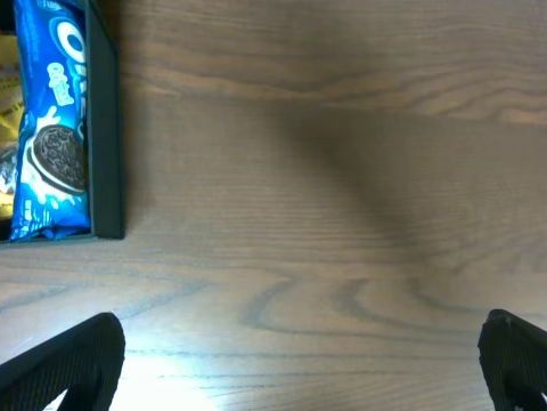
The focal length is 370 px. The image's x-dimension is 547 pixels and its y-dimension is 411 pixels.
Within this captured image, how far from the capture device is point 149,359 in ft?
1.093

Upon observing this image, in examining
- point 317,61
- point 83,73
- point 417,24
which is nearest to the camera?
point 83,73

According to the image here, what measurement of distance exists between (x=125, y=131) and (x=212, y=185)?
0.306 ft

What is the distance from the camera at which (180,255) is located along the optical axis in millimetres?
348

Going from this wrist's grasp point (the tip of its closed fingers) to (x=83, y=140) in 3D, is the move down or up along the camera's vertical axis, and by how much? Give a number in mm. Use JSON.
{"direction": "up", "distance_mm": 79}

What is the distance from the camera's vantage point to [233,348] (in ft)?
1.134

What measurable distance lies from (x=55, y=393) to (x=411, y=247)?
14.35 inches

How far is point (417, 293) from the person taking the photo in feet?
1.250

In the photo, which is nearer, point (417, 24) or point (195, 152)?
point (195, 152)

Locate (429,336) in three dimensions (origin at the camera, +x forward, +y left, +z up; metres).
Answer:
(0.377, -0.164, -0.137)

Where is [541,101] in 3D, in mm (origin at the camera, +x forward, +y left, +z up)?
(437, -336, 131)

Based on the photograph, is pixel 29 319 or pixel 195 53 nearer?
pixel 29 319

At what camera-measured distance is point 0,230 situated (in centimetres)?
29.1

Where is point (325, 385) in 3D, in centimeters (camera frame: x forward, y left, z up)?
(35.5, -5.1, -17.4)

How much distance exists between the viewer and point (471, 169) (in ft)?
1.341

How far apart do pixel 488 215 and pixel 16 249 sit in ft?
1.542

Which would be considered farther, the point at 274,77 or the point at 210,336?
the point at 274,77

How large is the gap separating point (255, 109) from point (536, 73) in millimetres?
361

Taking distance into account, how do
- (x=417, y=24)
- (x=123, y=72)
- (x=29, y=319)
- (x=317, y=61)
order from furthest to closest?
(x=417, y=24)
(x=317, y=61)
(x=123, y=72)
(x=29, y=319)

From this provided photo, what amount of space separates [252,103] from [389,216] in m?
0.184

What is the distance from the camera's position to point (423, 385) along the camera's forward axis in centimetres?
37.0

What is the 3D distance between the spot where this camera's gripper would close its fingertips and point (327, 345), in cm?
28.8

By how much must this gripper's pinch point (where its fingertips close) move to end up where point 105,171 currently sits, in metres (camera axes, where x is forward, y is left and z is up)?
(0.205, 0.138, 0.061)

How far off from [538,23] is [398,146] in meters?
0.273

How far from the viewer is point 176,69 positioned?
14.48 inches

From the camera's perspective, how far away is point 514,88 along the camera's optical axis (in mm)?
432

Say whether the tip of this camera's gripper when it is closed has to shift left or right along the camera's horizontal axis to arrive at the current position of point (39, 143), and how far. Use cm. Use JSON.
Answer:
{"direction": "left", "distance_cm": 15.6}
